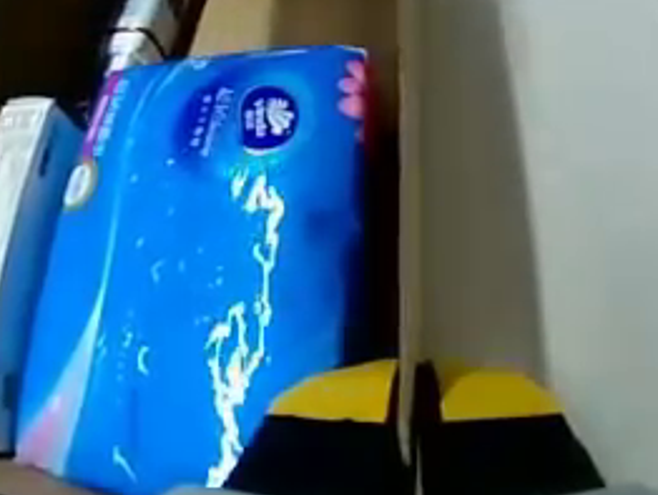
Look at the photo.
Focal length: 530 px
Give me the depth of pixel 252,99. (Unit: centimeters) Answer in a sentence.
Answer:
As far as I can tell, pixel 252,99 is 14.1 cm from the camera.
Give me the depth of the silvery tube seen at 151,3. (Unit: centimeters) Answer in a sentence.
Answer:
As far as I can tell, the silvery tube seen at 151,3 is 21.4 cm from the camera.
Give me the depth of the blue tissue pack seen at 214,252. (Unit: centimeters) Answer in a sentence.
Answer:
As far as I can tell, the blue tissue pack seen at 214,252 is 12.8 cm from the camera.
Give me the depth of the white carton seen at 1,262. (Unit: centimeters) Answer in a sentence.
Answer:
As far as I can tell, the white carton seen at 1,262 is 13.8 cm from the camera.
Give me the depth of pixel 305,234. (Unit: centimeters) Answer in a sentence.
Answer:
As far as I can tell, pixel 305,234 is 12.6 cm from the camera.
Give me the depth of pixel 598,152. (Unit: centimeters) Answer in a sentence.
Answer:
As far as I can tell, pixel 598,152 is 17.4 cm from the camera.
